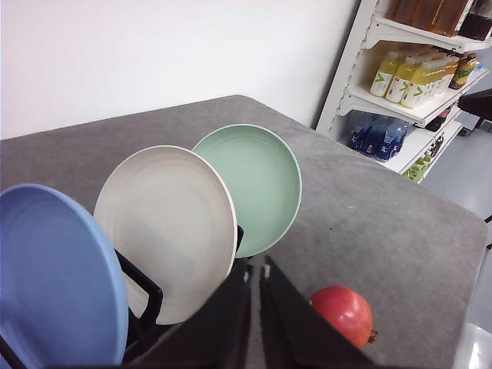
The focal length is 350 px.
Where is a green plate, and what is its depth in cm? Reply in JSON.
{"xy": [257, 165], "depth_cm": 54.9}
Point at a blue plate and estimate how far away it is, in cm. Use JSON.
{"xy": [64, 304], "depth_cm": 33.2}
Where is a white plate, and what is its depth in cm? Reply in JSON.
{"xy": [164, 211], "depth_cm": 43.7}
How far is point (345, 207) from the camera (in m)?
0.74
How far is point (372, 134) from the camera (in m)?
1.90
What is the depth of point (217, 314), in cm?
8.6
